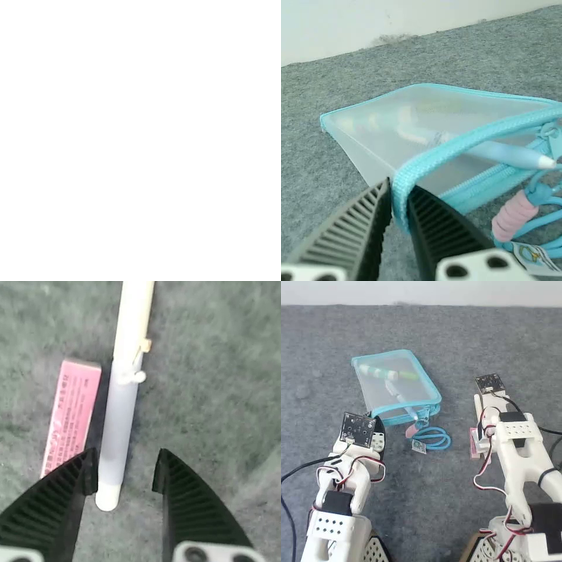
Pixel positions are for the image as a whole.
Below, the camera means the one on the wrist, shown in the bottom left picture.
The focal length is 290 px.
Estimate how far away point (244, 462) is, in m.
0.14
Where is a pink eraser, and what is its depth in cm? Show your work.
Pixel: (69, 419)
Edges: (51, 417), (88, 424)
Apparent size = √((88 - 51)² + (424 - 417)²) = 38 px
Actual size ≈ 1.6 cm
Distance = focal length · actual size / apparent size = 290 · 1.6 / 38 = 12.2 cm
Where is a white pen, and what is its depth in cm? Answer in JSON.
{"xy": [127, 380], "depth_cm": 12.2}
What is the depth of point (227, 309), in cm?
12.0
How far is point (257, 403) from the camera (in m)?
0.13
